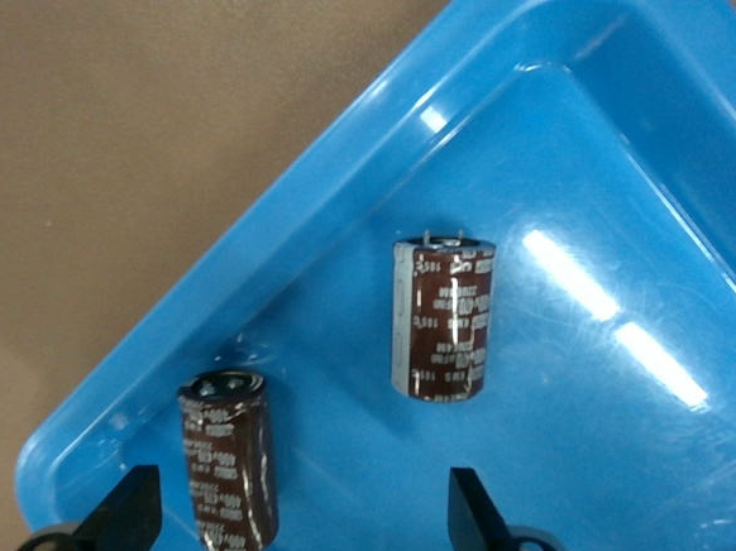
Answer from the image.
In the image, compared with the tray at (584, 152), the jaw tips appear lower.
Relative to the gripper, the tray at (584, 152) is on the right.
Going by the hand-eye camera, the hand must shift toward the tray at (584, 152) up.
